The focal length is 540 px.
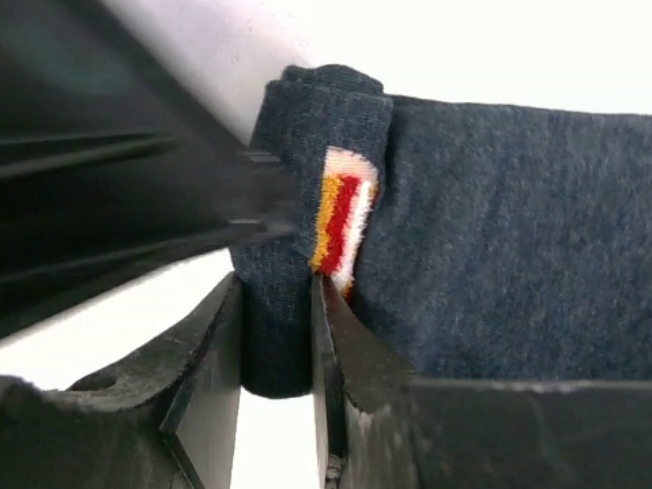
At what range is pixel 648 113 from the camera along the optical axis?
0.131 meters

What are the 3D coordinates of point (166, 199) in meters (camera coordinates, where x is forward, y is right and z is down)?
(0.096, -0.029, -0.008)

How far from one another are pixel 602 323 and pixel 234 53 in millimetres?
125

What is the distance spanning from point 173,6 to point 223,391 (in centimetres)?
12.1

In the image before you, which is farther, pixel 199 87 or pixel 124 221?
pixel 199 87

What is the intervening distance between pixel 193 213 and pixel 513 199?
3.12 inches

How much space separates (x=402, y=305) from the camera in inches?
5.57

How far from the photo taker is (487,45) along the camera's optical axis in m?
0.139

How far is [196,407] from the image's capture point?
0.280 ft

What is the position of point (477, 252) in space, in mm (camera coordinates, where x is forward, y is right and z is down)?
(137, 38, 2)

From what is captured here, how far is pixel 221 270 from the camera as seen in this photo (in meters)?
0.172

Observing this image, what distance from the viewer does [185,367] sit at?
0.274 ft

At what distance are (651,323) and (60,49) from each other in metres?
0.137

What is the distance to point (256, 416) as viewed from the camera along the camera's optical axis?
0.174 meters

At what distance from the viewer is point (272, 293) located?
0.438 ft

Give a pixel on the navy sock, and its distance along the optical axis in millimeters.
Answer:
[532,236], 135 millimeters

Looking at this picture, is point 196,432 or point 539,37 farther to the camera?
point 539,37

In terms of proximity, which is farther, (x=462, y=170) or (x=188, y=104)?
(x=462, y=170)
